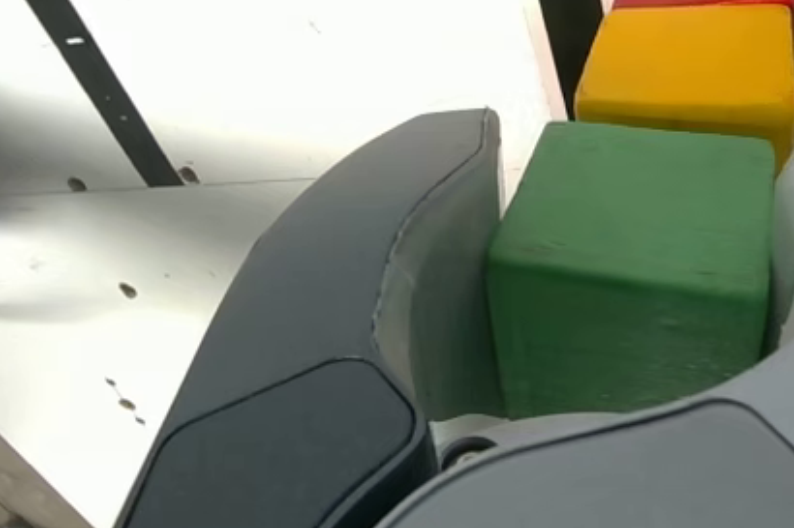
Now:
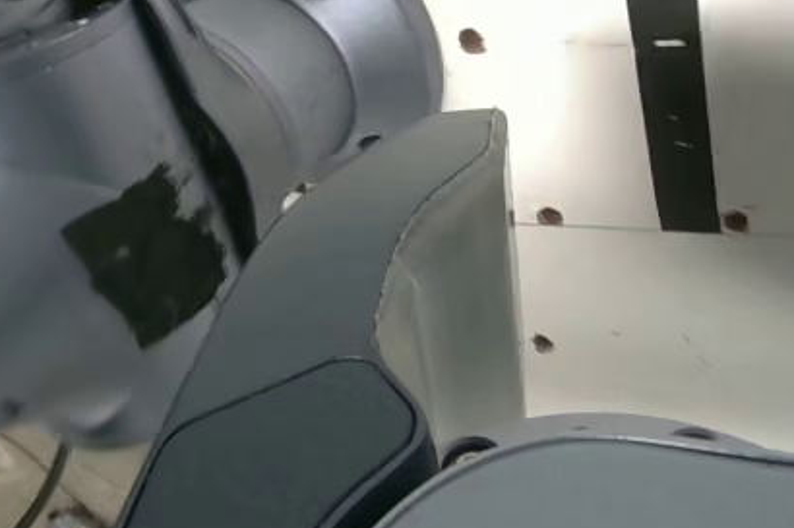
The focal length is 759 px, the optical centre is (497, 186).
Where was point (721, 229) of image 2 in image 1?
[183, 182]
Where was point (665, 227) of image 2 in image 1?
[149, 184]
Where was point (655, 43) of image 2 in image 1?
[67, 42]
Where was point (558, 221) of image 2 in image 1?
[84, 188]
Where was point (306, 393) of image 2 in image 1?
on the gripper
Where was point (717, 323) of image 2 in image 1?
[223, 259]
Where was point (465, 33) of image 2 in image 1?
out of view
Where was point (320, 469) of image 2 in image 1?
on the gripper
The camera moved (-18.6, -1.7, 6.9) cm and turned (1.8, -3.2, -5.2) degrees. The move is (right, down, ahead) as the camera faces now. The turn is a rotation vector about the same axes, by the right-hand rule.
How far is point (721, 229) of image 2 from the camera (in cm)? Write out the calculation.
Same point in image 1: (183, 182)
Lens distortion: small
With the camera's turn undone = (183, 182) rotated by (-1.8, 3.2, 5.2) degrees = (232, 180)
Parallax in x = 232 - 721 = -489 px
Pixels from centre = 232 - 497 = -265 px
Depth = (focal length · move right - pixels from centre · move ahead) / parallax = (759 · (-18.6) - (-265) · 6.9) / (-489) = (-14117.4 - (-1828.5)) / (-489) = -12288.9 / (-489) = 25.1 cm
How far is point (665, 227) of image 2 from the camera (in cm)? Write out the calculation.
Same point in image 1: (149, 184)
Lens distortion: small
With the camera's turn undone = (149, 184) rotated by (-1.8, 3.2, 5.2) degrees = (200, 179)
Parallax in x = 200 - 665 = -465 px
Pixels from centre = 200 - 497 = -297 px
Depth = (focal length · move right - pixels from centre · move ahead) / parallax = (759 · (-18.6) - (-297) · 6.9) / (-465) = (-14117.4 - (-2049.3)) / (-465) = -12068.1 / (-465) = 26.0 cm
